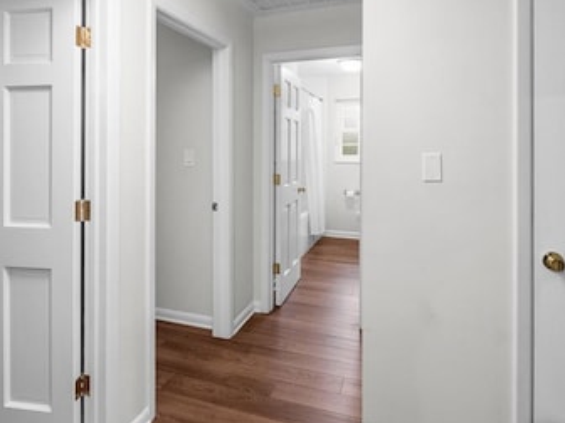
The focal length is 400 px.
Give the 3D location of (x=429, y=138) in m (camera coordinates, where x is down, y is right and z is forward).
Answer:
(-0.31, 0.60, 1.65)

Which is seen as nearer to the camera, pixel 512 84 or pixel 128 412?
pixel 512 84

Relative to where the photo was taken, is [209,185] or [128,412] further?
[209,185]

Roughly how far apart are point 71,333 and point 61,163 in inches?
27.5

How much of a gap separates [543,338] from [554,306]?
0.42 feet

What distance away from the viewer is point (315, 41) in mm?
2855

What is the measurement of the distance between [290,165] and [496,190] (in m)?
2.24

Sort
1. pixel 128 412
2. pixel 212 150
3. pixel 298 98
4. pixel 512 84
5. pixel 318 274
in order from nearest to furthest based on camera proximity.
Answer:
pixel 512 84 < pixel 128 412 < pixel 212 150 < pixel 298 98 < pixel 318 274

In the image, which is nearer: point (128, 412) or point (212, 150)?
point (128, 412)

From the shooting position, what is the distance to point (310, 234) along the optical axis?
5.65 metres

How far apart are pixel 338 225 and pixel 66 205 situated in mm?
5082

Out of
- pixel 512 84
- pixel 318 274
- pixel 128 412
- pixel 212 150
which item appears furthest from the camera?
pixel 318 274

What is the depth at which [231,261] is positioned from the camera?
116 inches

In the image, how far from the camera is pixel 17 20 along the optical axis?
1.56 m

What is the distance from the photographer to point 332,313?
3.50 m

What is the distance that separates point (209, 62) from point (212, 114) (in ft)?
1.32

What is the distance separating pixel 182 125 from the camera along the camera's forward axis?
9.68 ft

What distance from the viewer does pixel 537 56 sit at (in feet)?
4.86

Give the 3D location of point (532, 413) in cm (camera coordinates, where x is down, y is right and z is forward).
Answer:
(74, 94, 169)

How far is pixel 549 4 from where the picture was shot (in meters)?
1.44

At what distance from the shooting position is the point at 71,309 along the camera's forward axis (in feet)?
5.58

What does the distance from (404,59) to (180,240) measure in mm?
2152

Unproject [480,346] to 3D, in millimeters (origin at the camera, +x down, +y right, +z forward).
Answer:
(508, 767, 1700)
